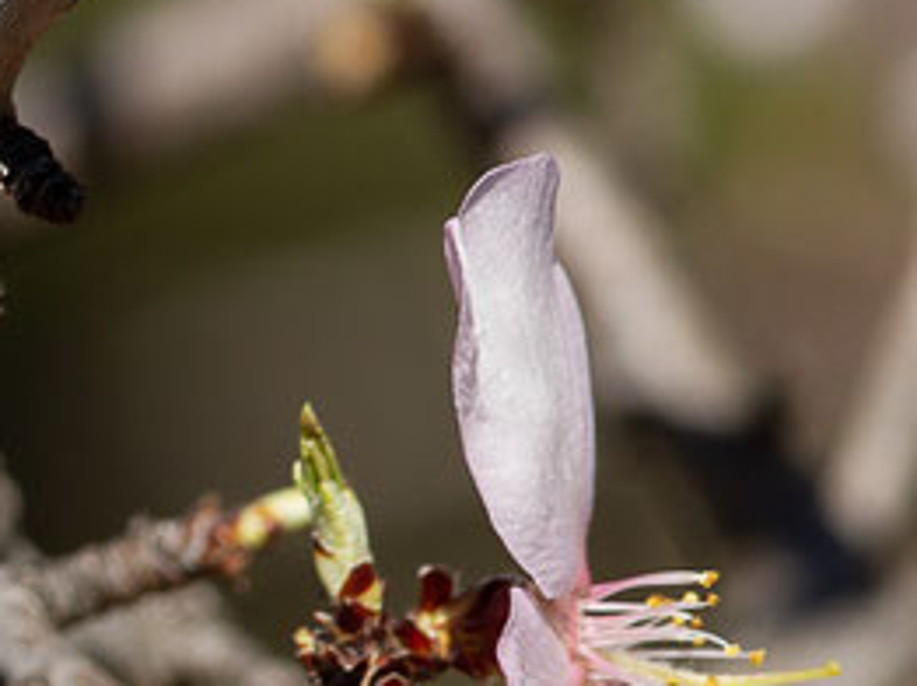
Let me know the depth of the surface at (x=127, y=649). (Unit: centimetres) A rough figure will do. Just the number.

25

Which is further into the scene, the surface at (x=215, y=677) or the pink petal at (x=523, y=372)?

surface at (x=215, y=677)

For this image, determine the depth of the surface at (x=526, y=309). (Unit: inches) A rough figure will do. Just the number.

7

